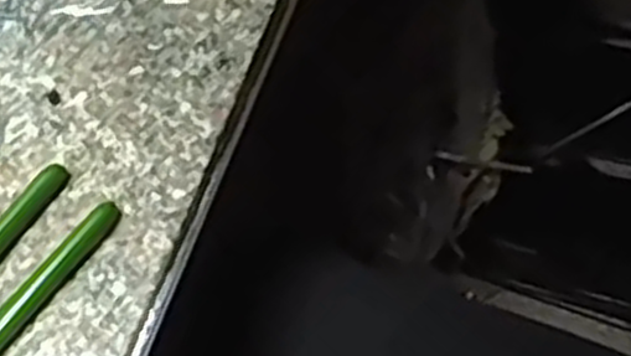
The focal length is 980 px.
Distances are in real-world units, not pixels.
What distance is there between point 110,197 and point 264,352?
7.22 inches

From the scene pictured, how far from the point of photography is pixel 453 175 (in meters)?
1.03

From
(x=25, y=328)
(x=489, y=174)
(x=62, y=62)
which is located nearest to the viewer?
(x=25, y=328)

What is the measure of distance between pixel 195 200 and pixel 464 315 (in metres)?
0.22

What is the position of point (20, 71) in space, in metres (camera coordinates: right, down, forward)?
(-0.145, -0.053, 0.472)

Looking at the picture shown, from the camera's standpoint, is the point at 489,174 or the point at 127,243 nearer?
the point at 127,243

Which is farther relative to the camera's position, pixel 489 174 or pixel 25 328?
pixel 489 174

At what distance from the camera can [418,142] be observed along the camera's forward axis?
995mm

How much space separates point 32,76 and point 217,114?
95mm

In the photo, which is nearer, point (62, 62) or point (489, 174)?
point (62, 62)

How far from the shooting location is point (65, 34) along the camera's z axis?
0.48 meters

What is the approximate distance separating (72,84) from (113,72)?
21 mm

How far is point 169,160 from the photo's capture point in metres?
0.45

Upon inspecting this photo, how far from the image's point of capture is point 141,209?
1.438 ft

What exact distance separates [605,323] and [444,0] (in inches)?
19.69

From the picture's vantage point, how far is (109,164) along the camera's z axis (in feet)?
1.47

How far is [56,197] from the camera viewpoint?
0.44 meters

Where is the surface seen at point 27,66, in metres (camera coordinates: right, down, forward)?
(-0.141, -0.055, 0.474)

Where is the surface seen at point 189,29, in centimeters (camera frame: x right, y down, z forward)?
(-6.2, -7.2, 48.0)

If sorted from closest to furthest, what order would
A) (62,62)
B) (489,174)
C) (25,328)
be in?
(25,328) → (62,62) → (489,174)

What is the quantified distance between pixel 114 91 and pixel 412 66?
1.766 feet

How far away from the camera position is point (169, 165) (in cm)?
44.7

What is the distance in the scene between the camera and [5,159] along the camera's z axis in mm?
452
